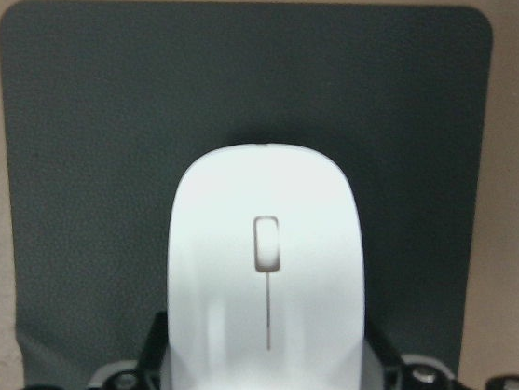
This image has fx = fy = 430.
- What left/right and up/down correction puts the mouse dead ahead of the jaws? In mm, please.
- 0 millimetres to the right, 21 millimetres up
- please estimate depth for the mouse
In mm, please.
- 135 millimetres
